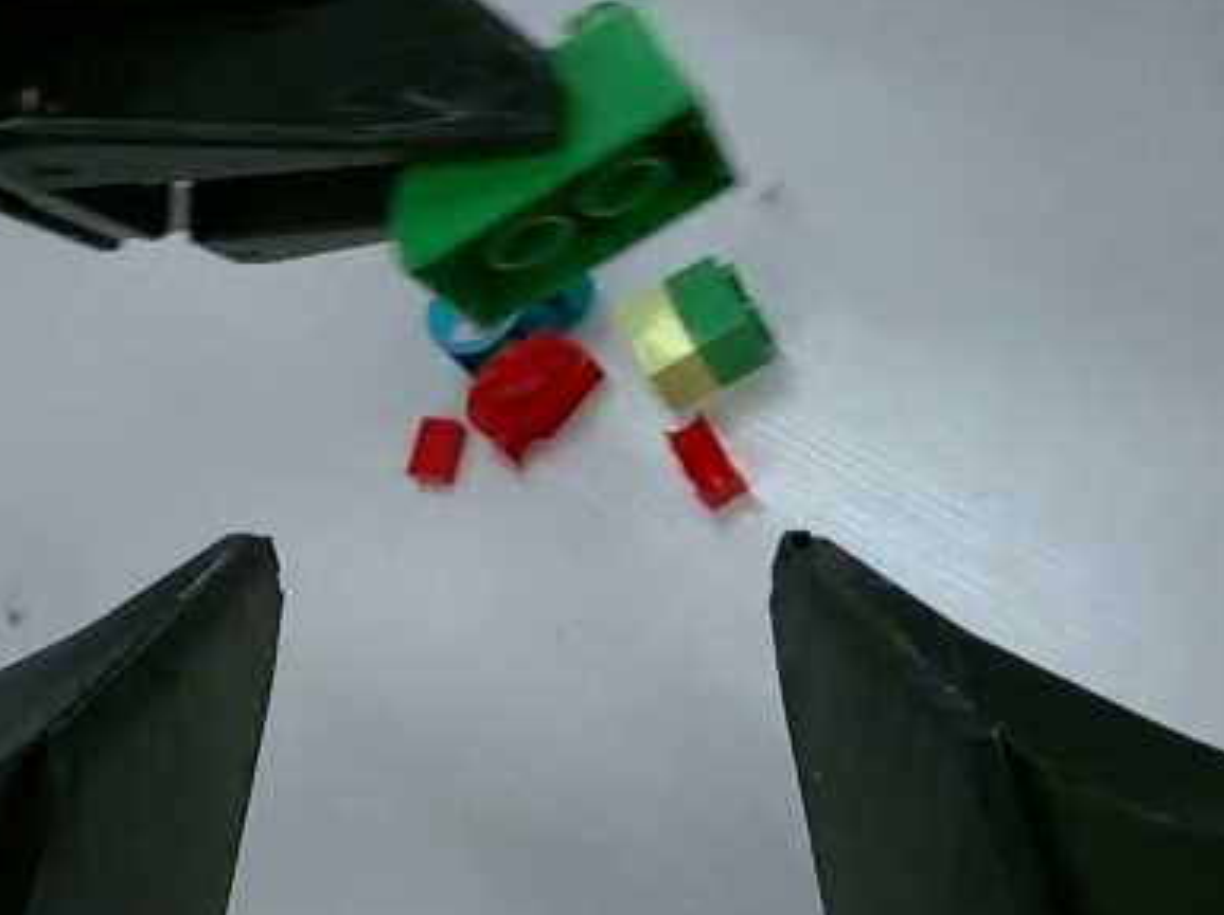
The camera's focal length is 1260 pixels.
<question>Does the red lego at (542, 376) measure less than 0.022 m from side to side?</question>
<answer>no</answer>
<question>Looking at this photo, is the red lego at (542, 376) or the green lego at (500, 233) farther from where the picture was taken?</question>
<answer>the red lego</answer>
